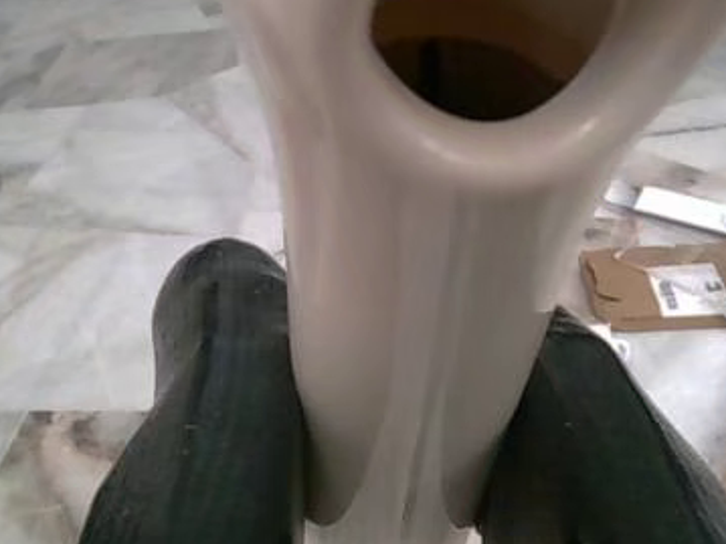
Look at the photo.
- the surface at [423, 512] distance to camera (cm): 8.0
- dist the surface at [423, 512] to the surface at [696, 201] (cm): 123.1
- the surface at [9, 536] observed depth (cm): 90.0
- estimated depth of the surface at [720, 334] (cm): 106.4
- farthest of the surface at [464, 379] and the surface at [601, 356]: surface at [601, 356]
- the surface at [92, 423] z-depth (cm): 100.9
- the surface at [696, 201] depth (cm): 121.0
